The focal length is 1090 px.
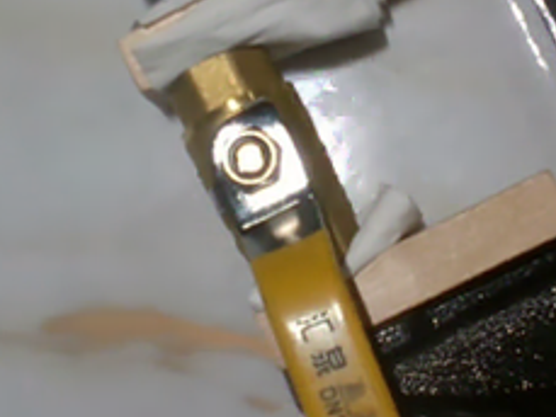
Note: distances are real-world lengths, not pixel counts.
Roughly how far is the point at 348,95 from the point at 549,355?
0.09m

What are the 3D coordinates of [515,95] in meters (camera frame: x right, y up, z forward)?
(0.060, 0.028, 0.275)

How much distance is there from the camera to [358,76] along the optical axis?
279 millimetres

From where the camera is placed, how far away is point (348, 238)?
22.7 cm

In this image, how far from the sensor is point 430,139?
0.906 ft

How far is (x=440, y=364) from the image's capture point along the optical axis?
229 mm

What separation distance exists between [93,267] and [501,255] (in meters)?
0.11

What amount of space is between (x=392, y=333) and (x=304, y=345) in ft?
0.10

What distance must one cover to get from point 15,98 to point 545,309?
0.477ft

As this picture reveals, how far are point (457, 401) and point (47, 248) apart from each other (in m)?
0.12

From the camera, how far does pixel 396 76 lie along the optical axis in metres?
0.28

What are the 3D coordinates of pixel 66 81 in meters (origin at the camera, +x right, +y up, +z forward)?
(-0.055, 0.033, 0.286)

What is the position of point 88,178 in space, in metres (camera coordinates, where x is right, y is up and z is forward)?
(-0.049, 0.008, 0.284)

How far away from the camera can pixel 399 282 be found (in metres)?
0.23

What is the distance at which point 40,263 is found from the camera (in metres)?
0.28

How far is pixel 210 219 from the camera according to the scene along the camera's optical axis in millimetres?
281

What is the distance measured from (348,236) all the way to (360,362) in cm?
3.3

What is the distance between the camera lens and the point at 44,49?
0.29 meters
